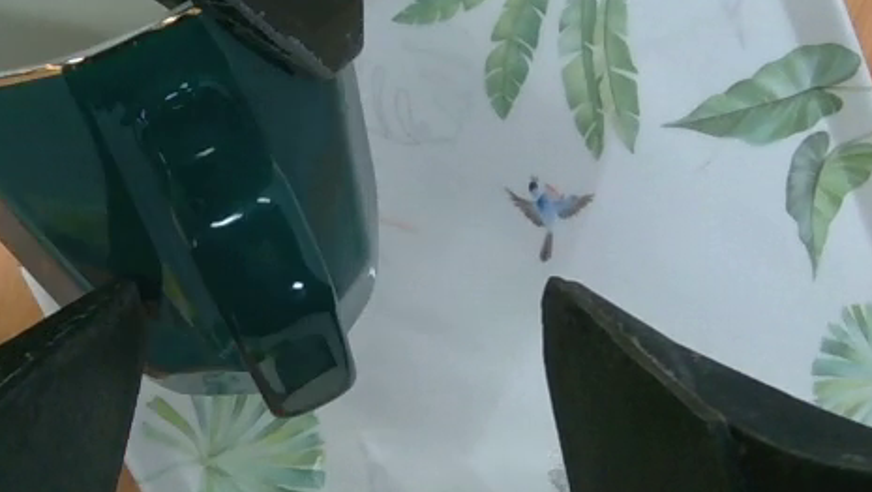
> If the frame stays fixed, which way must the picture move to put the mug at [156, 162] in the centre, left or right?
right
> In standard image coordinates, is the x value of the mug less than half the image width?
yes
